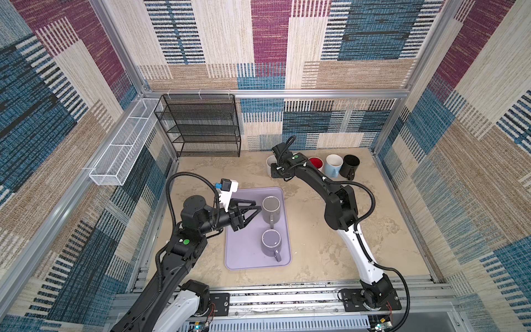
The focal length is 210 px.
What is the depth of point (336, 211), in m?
0.637
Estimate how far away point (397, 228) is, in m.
0.931
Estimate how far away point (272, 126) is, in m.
1.154
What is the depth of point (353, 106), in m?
1.060
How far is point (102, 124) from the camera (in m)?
0.736
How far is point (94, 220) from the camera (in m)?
0.689
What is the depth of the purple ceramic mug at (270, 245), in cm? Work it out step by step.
Actual size ≈ 7.9 cm
Endpoints: (260, 245), (281, 245)
Size in pixels = 281 − 260 = 21 px
Depth = focal length × actual size / size in pixels = 210 × 7.9 / 21 = 79.0 cm
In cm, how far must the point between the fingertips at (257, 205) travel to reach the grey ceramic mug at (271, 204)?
21.4
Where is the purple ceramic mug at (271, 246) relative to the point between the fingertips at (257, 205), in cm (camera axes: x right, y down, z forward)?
4.5, 17.5, 12.0
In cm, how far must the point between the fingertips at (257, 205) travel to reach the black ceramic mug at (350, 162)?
60.1
